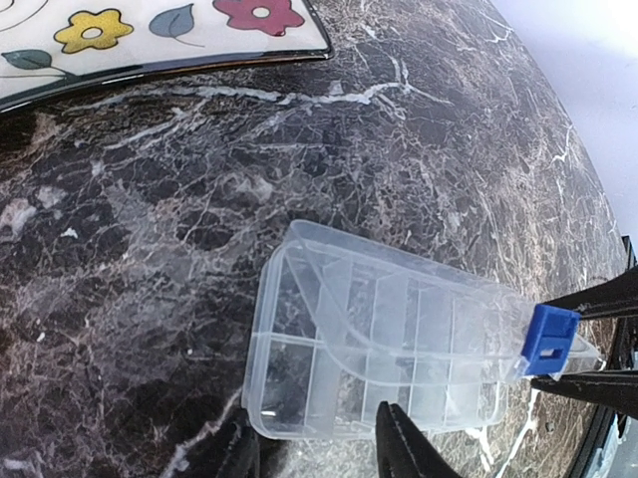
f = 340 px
Gripper vs the blue latch in the camera picture: move up or move down to point straight at it? -> Up
Gripper vs the flowered plate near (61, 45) in the camera picture: move up or move down to point straight at it? -> Up
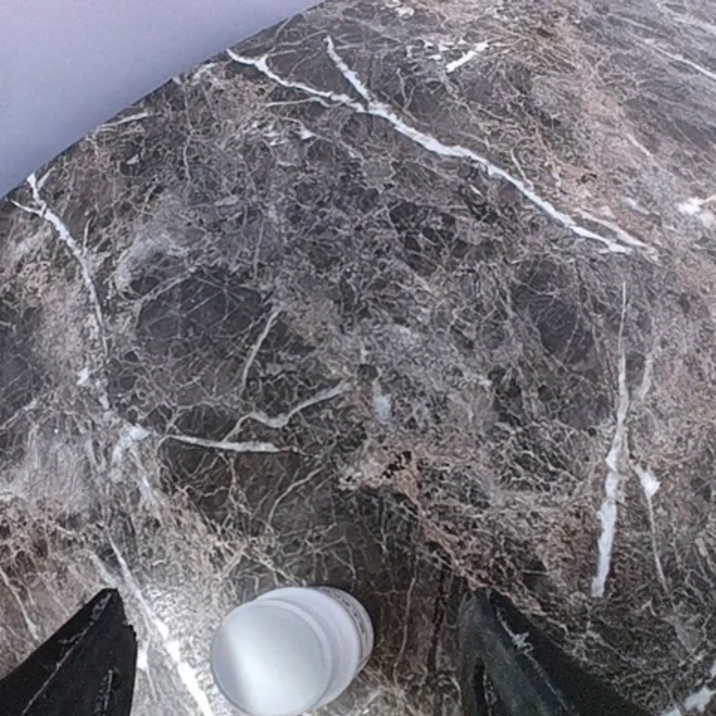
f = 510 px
Gripper vs the white bottle in the camera picture: move up or move down to point straight at it? -> Down
